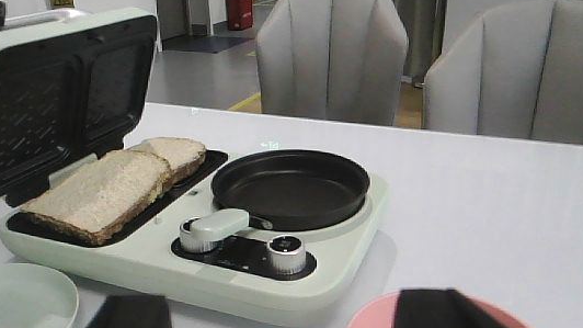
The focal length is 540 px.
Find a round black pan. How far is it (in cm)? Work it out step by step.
Location: (296, 190)
Endpoints: (213, 190), (366, 190)
Span in the image = 366 − 213 = 153 px
Physical span ≈ 15.6 cm
Depth = focal length × physical span / span in the image = 540 × 15.6 / 153 = 55.1 cm
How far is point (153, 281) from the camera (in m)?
0.47
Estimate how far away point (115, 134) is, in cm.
62.8
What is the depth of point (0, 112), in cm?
45.4
